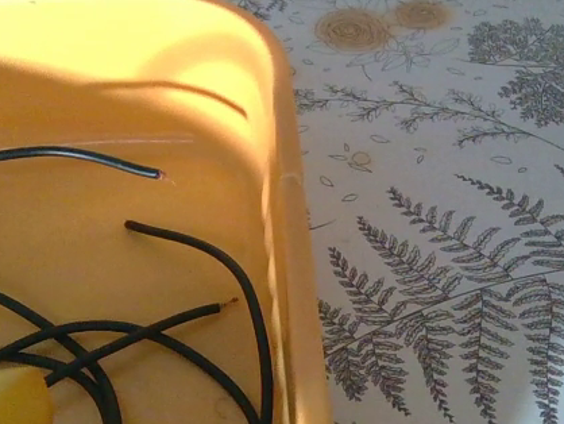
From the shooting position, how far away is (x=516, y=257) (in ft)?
0.614

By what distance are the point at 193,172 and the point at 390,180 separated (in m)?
0.078

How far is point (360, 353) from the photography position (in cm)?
16.7

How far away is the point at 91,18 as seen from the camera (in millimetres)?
180

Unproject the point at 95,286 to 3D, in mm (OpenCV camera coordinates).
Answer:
(-62, 25, 179)

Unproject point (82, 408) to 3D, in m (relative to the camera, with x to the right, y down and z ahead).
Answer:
(-0.057, 0.056, 0.154)

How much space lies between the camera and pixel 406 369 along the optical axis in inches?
6.43

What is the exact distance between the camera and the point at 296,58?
0.259m

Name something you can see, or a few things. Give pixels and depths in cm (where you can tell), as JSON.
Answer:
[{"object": "black wires", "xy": [262, 334]}, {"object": "orange tray", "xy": [289, 207], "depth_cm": 11.9}]

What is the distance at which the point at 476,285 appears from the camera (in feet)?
0.592

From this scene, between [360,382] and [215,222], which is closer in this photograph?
[360,382]

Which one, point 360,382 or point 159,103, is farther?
point 159,103

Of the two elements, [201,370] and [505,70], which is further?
[505,70]

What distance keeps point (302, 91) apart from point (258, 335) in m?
0.131

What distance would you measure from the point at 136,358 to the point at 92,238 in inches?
1.99

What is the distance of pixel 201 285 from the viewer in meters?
0.178

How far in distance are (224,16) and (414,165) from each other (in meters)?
0.097

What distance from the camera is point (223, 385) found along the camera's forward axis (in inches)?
6.16
